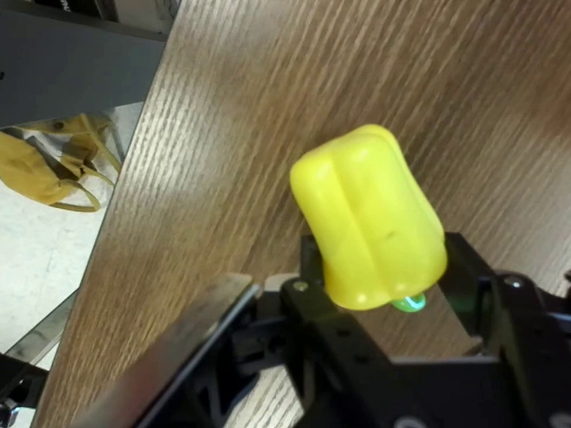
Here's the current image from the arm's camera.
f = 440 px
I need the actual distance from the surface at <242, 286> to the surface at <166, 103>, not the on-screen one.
roughly 0.110 meters

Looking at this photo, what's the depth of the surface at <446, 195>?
roughly 0.205 meters

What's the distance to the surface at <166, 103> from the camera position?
roughly 0.198 meters

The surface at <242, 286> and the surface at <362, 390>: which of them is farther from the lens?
the surface at <242, 286>

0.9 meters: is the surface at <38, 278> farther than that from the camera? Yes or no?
yes

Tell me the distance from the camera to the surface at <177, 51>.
roughly 0.192 meters

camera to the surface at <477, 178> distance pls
roughly 0.201 meters

